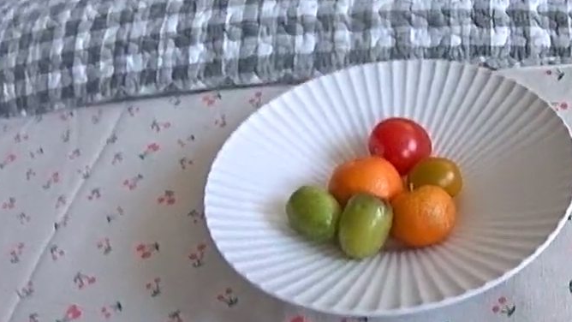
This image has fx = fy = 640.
If the fingers spread to 5 cm, is the orange at (425, 215) too wide for them?
Options: No | Yes
-> No
Vertically in the image, from the white bowl at (515, 153) to the orange at (425, 215): up or down?
Options: down | up
-> down
Say right or left: which way should the red tomato at (396, 138) move to be centred horizontally in this photo?
Options: left | right
-> left
in this photo, which way does the white bowl at (515, 153) have to slide to end up at the orange at (425, 215): right or left?
Options: left | right
-> left
Looking at the picture, is the red tomato at (396, 138) down or up from the orange at (425, 215)? Just say which.
Options: down | up
-> up
